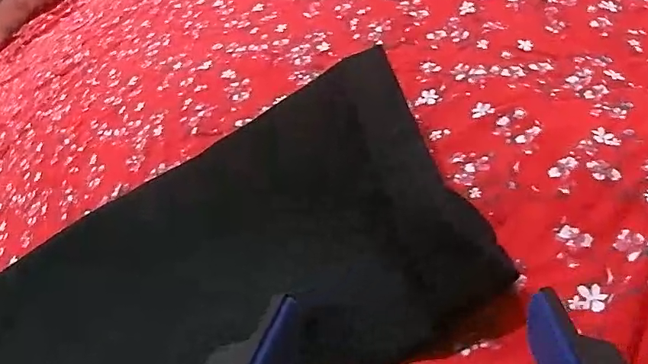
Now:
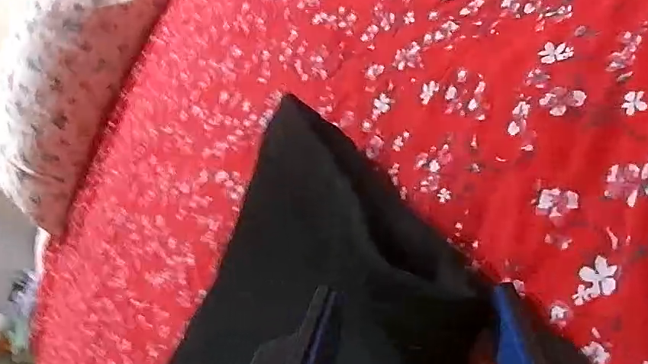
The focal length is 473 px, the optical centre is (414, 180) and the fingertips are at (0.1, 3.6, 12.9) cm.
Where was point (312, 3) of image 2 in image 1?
out of view
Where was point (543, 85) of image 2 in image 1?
[591, 153]
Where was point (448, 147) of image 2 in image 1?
[488, 160]
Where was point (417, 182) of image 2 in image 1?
[450, 173]
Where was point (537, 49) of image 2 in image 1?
[591, 127]
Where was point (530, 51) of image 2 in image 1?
[585, 125]
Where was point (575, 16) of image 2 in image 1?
[627, 120]
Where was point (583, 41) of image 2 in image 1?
[629, 140]
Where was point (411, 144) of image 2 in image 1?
[449, 141]
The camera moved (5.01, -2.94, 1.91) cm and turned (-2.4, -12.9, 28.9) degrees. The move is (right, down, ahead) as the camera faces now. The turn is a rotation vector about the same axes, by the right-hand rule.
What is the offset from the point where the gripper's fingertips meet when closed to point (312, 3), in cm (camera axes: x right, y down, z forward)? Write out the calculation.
Same point in image 1: out of view, so can't triangulate
Estimated depth ~ 31.3 cm
Right of the camera ~ -7.3 cm
Down from the camera ~ -12.6 cm
From the fingertips = (right, down, depth) - fingertips = (-7.3, -12.6, 31.3) - (0.1, 3.6, 12.9) = (-7.4, -16.2, 18.4) cm
Is that point where the fingertips would close? no
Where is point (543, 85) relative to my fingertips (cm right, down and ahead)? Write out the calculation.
Same point in image 1: (591, 153)
Lens distortion: small
Without the rotation = (591, 153) rotated by (2.4, 12.9, -28.9) degrees = (676, 9)
Shift in x = 676 - 543 = 133 px
Pixels from centre = 676 - 414 = 262 px
Depth = (focal length * move right - pixels from centre * move ahead) / shift = (473 * 5.01 - 262 * 1.91) / 133 = (2369.73 - 500.42) / 133 = 1869.31 / 133 = 14.1 cm
Right of the camera ~ 4.0 cm
Down from the camera ~ -2.9 cm
From the fingertips = (right, down, depth) - fingertips = (4.0, -2.9, 14.1) - (0.1, 3.6, 12.9) = (3.9, -6.5, 1.2) cm
Is that point where the fingertips would close? no
